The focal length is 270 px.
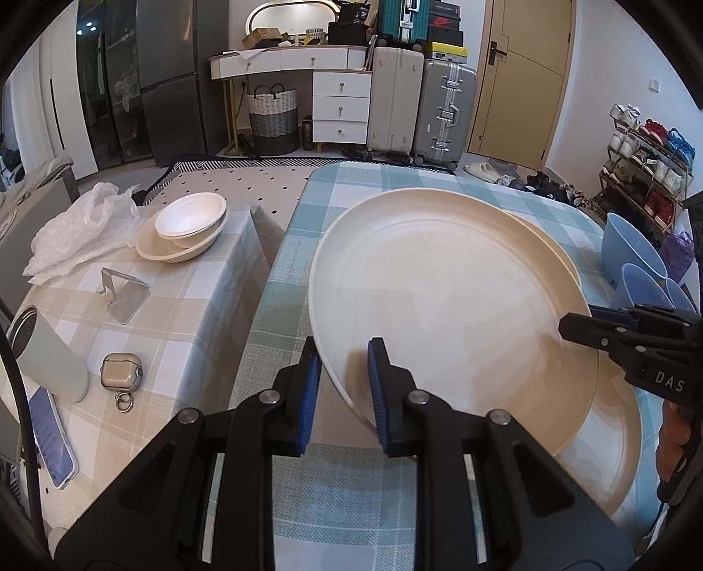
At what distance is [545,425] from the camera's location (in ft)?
0.405

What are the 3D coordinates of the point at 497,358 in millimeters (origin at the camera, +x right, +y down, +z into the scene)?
(112, 60, 168)

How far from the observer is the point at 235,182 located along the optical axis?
1.739 metres

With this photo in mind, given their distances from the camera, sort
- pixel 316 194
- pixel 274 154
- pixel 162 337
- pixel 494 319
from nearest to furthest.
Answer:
pixel 494 319 < pixel 162 337 < pixel 316 194 < pixel 274 154

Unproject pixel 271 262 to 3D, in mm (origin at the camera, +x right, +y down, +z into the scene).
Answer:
(-210, -37, 767)

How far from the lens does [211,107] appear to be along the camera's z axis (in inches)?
69.80

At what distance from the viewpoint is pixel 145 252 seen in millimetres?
449

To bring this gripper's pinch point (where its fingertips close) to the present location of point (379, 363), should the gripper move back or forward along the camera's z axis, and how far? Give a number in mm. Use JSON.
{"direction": "back", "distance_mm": 31}

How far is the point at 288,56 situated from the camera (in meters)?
1.447

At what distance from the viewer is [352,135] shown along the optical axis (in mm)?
1939

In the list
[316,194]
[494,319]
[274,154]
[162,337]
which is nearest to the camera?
[494,319]

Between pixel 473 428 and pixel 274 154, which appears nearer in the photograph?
pixel 473 428

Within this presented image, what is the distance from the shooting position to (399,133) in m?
1.887

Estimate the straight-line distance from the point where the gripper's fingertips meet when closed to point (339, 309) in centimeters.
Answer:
4.0

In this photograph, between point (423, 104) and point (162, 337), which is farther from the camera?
point (423, 104)

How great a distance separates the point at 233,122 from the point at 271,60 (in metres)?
0.797

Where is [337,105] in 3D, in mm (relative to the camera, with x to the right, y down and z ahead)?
(-52, -1284, 1752)

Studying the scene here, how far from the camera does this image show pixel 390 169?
0.593 m

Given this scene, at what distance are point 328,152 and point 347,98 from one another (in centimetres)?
53.3

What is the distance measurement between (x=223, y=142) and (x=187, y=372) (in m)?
2.469

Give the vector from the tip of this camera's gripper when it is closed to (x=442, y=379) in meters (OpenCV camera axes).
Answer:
(0.064, 0.032, 0.027)

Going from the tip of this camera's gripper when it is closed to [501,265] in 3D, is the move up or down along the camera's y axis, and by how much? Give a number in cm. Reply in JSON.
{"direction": "up", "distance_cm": 4.3}

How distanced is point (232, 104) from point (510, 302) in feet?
8.521

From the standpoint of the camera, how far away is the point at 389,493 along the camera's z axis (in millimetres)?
167

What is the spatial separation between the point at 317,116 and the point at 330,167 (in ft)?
5.236

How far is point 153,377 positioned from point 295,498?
297 millimetres

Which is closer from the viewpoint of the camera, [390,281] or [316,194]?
[390,281]
